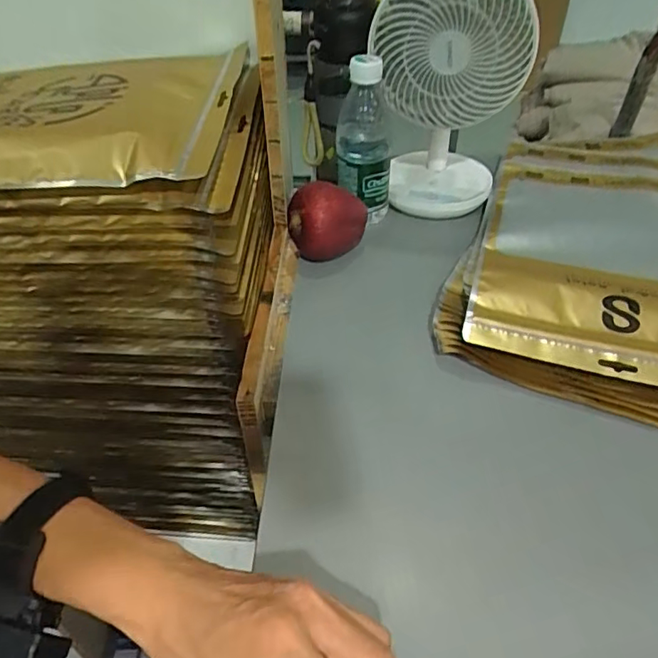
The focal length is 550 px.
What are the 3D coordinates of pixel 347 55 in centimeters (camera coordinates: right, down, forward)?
(2.0, -28.4, 57.5)

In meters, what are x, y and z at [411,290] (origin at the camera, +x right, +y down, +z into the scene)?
(0.080, -0.037, 0.535)

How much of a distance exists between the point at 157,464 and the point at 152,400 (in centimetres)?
10.9

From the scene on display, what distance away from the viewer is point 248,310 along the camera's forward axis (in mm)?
497

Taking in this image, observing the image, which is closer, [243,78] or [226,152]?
[226,152]

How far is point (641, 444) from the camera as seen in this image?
415mm

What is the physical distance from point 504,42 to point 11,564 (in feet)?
1.884

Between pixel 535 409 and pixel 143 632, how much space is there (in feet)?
1.040

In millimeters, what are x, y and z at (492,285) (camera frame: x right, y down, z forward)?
(148, -39, 500)

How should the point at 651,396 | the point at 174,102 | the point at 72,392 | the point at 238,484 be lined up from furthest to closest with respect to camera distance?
the point at 238,484
the point at 72,392
the point at 174,102
the point at 651,396

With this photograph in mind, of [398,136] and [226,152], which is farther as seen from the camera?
[398,136]

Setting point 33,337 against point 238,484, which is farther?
point 238,484

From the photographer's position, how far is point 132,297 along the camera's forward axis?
0.477 m

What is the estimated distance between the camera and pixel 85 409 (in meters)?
0.582

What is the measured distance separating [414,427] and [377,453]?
0.037 metres

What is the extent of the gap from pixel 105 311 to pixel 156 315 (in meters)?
0.046

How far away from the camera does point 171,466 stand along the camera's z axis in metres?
0.640

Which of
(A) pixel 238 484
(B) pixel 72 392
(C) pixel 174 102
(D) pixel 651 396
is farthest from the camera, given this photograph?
(A) pixel 238 484

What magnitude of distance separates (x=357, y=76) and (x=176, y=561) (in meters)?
0.460

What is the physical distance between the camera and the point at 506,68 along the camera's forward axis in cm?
55.6

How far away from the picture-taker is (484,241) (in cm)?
58.2

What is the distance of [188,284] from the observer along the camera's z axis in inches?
18.20

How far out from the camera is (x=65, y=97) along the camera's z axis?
489 mm
